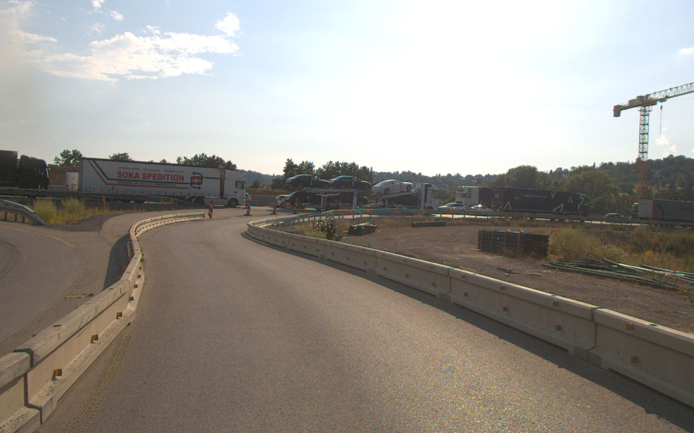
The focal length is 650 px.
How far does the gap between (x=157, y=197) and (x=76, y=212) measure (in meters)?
17.3

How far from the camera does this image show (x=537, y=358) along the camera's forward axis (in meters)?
6.51

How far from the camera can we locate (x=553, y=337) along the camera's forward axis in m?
7.11

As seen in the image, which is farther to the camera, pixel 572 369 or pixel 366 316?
pixel 366 316

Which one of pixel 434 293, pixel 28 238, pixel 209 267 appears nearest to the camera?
pixel 434 293

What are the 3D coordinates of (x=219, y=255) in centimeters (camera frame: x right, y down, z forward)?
(-361, 105, 1852)

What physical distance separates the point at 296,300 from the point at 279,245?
42.0ft

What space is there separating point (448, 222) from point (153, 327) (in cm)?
6536

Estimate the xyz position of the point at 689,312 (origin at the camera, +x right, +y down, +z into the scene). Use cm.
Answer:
(693, 185, 1316)

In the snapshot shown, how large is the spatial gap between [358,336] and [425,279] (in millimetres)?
4236

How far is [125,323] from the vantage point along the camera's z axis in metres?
7.64

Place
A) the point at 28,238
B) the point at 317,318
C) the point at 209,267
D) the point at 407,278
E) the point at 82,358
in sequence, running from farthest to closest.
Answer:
the point at 28,238, the point at 209,267, the point at 407,278, the point at 317,318, the point at 82,358

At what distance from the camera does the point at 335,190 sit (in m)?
75.1

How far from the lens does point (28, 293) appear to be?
1082 cm

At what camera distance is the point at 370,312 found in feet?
30.0

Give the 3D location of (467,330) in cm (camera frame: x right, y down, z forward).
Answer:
(146, 132, 791)

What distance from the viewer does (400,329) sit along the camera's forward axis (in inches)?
313

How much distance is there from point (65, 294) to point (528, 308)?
7379mm

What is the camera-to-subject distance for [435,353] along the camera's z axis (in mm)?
6809

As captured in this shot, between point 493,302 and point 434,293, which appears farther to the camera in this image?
point 434,293

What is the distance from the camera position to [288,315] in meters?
8.77

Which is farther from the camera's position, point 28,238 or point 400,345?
point 28,238

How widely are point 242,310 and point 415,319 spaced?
2.50 meters
